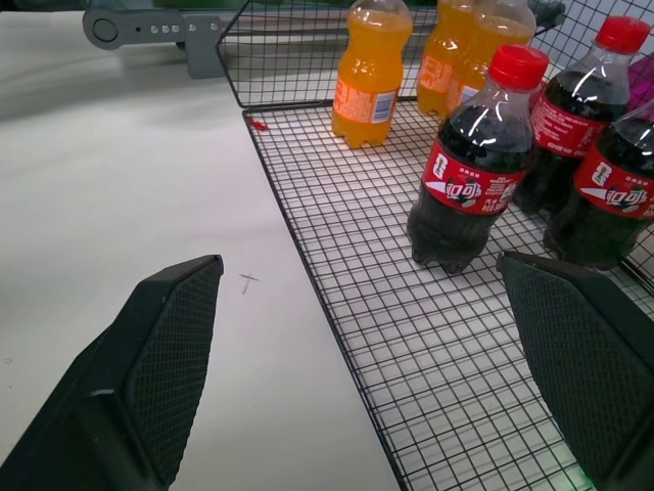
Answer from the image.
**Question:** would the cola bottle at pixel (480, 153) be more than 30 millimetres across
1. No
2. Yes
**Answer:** 2.

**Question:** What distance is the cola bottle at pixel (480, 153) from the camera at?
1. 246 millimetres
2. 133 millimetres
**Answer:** 1.

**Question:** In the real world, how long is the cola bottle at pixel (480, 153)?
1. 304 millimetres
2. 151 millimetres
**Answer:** 2.

